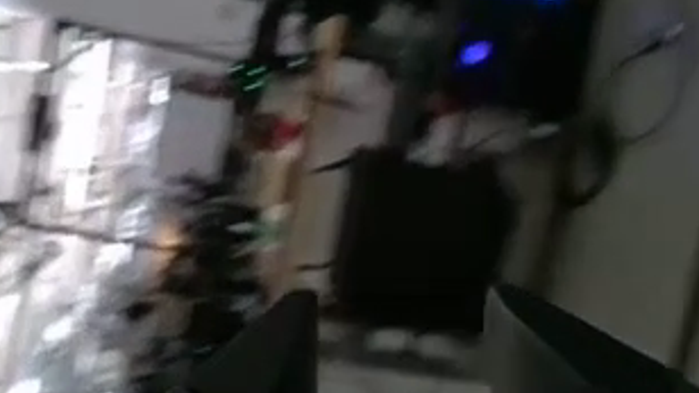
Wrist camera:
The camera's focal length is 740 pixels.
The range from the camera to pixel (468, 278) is 2.41 m.
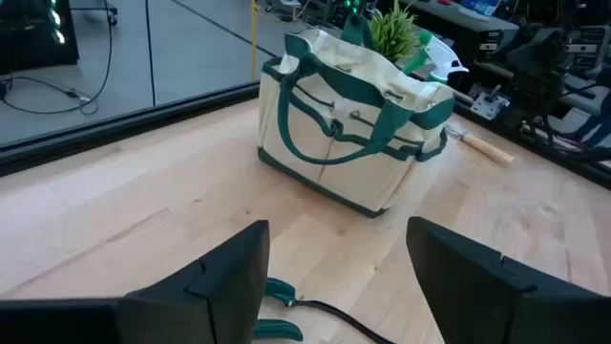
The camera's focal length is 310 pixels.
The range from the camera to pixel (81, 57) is 2.12 m.
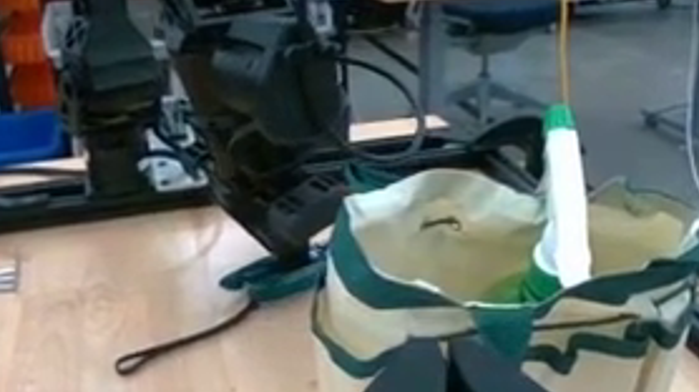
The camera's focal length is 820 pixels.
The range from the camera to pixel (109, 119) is 0.74 m.
